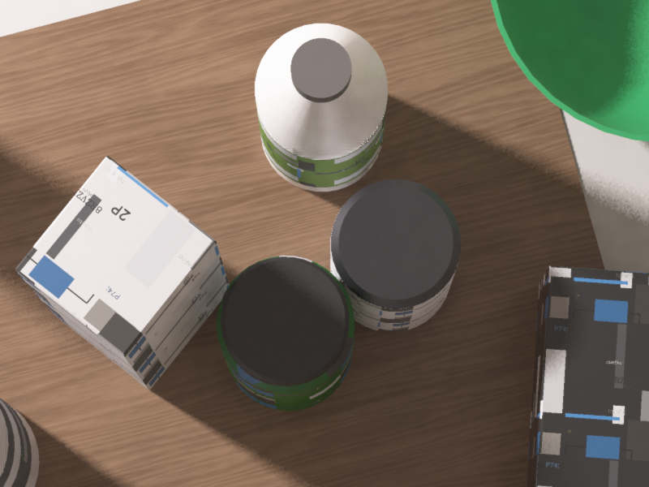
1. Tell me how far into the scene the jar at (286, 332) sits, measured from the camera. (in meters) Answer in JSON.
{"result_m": 1.4}
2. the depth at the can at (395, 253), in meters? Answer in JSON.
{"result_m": 1.4}
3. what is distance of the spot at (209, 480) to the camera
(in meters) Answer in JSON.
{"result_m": 1.5}
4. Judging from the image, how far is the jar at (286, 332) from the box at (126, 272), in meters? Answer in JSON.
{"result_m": 0.1}
